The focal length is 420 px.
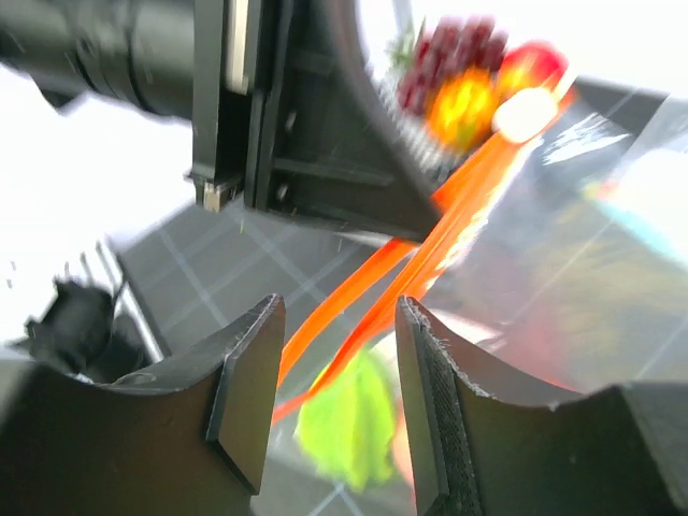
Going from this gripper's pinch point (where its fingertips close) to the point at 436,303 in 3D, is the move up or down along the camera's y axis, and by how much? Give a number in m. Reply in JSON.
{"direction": "down", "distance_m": 0.031}

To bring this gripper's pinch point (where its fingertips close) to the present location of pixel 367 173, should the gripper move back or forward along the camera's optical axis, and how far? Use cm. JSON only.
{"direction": "forward", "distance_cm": 1.9}

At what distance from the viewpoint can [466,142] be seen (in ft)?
1.76

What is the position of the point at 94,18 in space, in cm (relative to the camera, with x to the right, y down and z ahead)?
(-9.3, -8.8, 15.3)

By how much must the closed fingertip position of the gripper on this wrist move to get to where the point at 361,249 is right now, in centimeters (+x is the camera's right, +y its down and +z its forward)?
(2.3, -2.8, 38.9)

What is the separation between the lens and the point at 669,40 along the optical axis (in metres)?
0.54

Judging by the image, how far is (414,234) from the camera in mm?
181

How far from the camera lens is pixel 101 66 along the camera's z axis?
15.9 cm

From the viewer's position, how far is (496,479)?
5.7 centimetres

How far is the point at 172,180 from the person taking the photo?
0.73 metres

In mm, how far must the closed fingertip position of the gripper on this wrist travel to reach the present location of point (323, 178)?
55

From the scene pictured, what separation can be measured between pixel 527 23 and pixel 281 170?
685 millimetres

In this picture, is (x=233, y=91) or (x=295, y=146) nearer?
(x=233, y=91)

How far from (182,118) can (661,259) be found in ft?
1.47

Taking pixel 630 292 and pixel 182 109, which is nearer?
pixel 182 109

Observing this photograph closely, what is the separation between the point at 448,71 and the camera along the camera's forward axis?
1.633 feet

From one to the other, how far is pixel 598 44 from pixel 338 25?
64.0 centimetres

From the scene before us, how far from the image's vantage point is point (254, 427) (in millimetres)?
103

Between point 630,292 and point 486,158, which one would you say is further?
point 630,292

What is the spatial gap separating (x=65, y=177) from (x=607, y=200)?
747 mm

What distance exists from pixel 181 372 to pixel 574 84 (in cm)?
71.8

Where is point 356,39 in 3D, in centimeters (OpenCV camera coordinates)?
(0.4, -8.0, 15.3)

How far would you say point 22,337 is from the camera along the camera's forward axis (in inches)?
15.29

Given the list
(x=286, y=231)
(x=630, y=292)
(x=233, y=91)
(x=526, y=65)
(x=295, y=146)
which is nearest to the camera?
(x=233, y=91)

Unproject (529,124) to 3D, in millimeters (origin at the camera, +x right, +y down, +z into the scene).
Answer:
(74, -54, 169)

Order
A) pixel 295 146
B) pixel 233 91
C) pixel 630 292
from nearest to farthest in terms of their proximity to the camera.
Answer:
pixel 233 91 → pixel 295 146 → pixel 630 292

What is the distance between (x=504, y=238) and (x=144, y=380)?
467 millimetres
